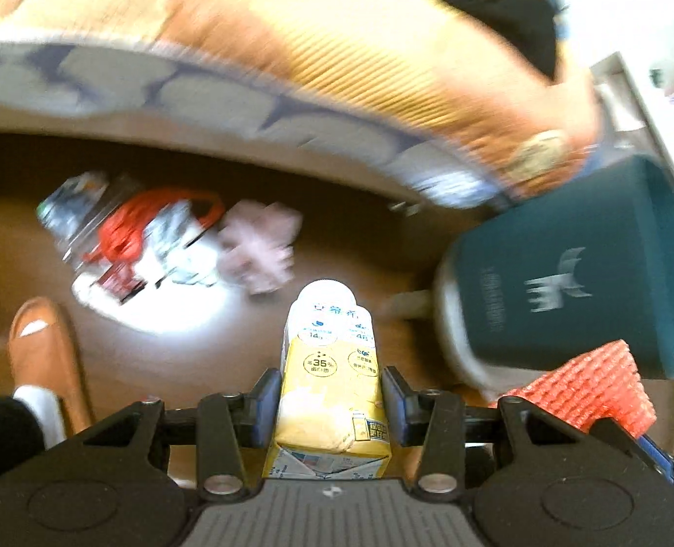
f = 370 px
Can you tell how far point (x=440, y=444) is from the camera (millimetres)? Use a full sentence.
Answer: Measured from the camera, point (x=440, y=444) is 71 mm away.
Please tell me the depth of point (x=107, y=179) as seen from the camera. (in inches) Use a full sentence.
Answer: From the viewpoint of this photo, point (x=107, y=179) is 19.6 in away.
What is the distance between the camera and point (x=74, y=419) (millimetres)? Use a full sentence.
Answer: The range from the camera to point (x=74, y=419) is 380 mm.
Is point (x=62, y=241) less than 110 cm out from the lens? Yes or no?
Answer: yes
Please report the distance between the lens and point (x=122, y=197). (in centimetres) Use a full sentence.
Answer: Along the camera's viewing axis, point (x=122, y=197) is 50.3 cm out.
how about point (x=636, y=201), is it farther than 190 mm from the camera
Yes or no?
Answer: yes
